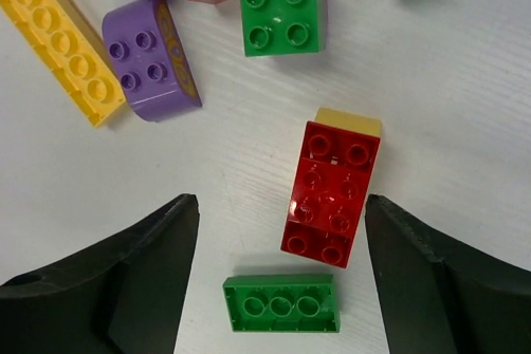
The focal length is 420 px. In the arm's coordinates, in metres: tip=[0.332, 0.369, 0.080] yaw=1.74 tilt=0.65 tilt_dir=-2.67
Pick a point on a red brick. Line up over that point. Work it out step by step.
Red brick: pixel (330, 196)
Spot straight below the gripper: (299, 174)
Error right in the image ~ 0.014 m
Error up in the image ~ -0.008 m
Image right, in the arm's axes = (cos(yaw), sin(yaw)) = (cos(1.74), sin(1.74)) = (-0.168, 0.986)
Image up, in the arm's axes = (-sin(yaw), cos(yaw)) = (-0.986, -0.168)
Move = error right * image right + error up * image up = 0.014 * (-0.168, 0.986) + (-0.008) * (-0.986, -0.168) = (0.006, 0.015) m
New position = tip + move = (0.332, 0.369) + (0.006, 0.015) = (0.338, 0.384) m
Length of the move = sqrt(0.006**2 + 0.015**2) = 0.016 m
Lined up to begin with (within 0.02 m)? 0.016 < 0.02, so yes
